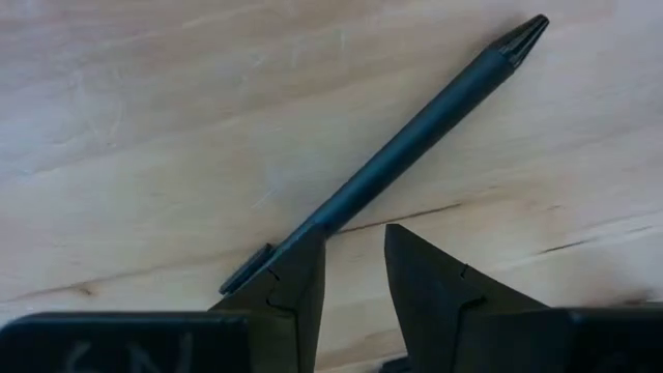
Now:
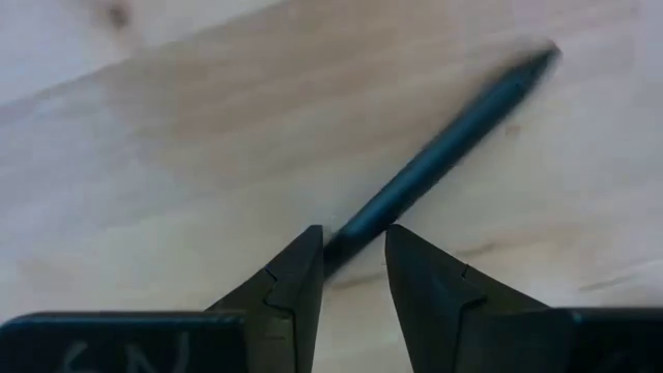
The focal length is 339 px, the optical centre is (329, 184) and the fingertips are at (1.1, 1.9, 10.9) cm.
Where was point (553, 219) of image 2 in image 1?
[522, 177]
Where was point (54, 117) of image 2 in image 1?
out of view
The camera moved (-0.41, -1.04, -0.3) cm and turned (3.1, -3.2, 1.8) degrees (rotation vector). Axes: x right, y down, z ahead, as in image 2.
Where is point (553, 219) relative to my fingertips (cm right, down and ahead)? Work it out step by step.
In image 1: (522, 177)
Lens distortion: small
Corrected for the turn = (522, 177) rotated by (-3.1, 3.2, -1.8) degrees = (548, 189)
Disparity in y = 189 - 219 = -30 px
Pixels from centre = 189 - 184 = 5 px
Depth = (focal length · move down - pixels from centre · move ahead) / disparity = (339 · (-1.04) - 5 · (-0.3)) / (-30) = (-352.56 - (-1.5)) / (-30) = -351.06 / (-30) = 11.7 cm
Right of the camera = (x - centre x) · depth / focal length = (553 - 329) · 11.7 / 339 = 7.7 cm
Down from the camera = (y - centre y) · depth / focal length = (219 - 184) · 11.7 / 339 = 1.2 cm
Offset = (right, down, depth) - fingertips = (7.7, 1.2, 11.7) - (1.1, 1.9, 10.9) = (6.6, -0.7, 0.8) cm
Would closing now pinch that exact spot? no
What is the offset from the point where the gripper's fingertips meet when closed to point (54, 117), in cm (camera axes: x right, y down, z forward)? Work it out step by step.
In image 1: out of view, so can't triangulate
Depth by eye ≈ 9.3 cm
Right of the camera ≈ -7.7 cm
Down from the camera ≈ -1.9 cm
Offset = (right, down, depth) - fingertips = (-7.7, -1.9, 9.3) - (1.1, 1.9, 10.9) = (-8.8, -3.8, -1.6) cm
Would closing now pinch that exact spot? no
